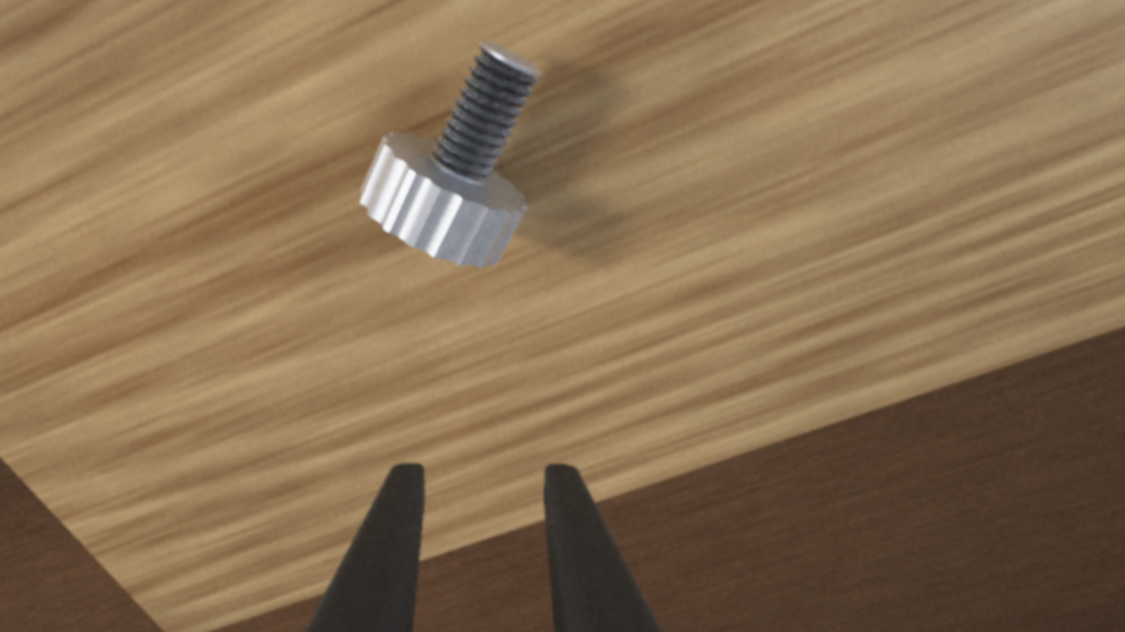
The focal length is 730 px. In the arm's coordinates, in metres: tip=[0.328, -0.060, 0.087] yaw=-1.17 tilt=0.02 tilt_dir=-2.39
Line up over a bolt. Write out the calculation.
Bolt: at (453, 177)
Spot straight below the gripper: (482, 176)
Error right in the image ≈ -0.009 m
Error up in the image ≈ 0.000 m
Image right, in the arm's axes = (cos(yaw), sin(yaw)) = (cos(-1.17), sin(-1.17)) = (0.390, -0.921)
Image up, in the arm's axes = (-sin(yaw), cos(yaw)) = (0.921, 0.390)
Move = error right × image right + error up × image up = -0.009 × (0.390, -0.921) + 0.000 × (0.921, 0.390) = (-0.004, 0.008) m
Target = tip + move = (0.328, -0.060) + (-0.004, 0.008) = (0.324, -0.052) m
Distance to move = √((-0.004)² + 0.008²) = 0.009 m
Lined up to begin with (within 0.02 m)? 0.009 < 0.02, so yes
